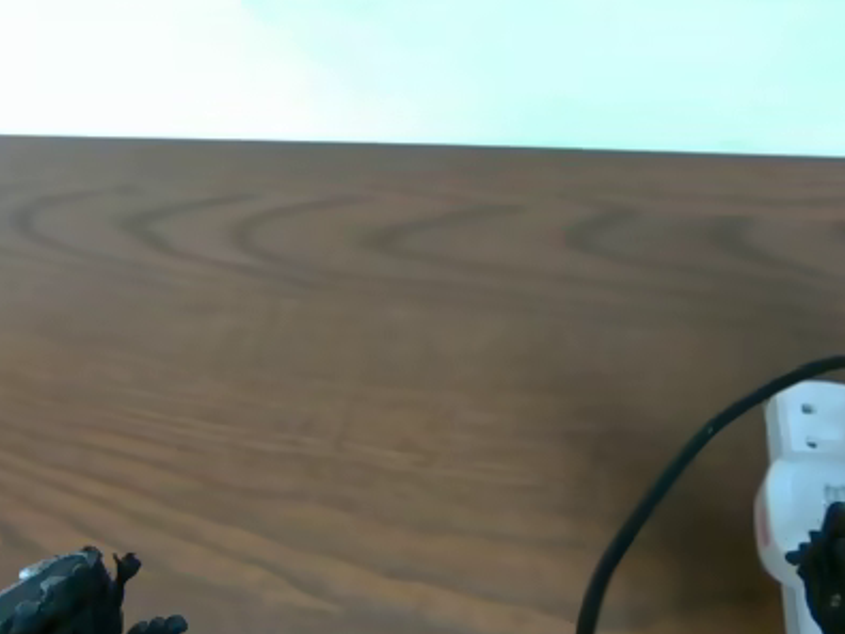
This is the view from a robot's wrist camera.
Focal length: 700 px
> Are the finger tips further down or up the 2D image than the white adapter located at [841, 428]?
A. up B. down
B
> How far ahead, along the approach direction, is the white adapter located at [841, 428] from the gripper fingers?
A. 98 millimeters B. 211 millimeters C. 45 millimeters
B
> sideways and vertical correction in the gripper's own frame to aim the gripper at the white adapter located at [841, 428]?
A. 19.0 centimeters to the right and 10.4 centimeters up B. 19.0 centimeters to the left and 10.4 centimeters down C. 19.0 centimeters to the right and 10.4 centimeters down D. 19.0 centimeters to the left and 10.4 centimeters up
C
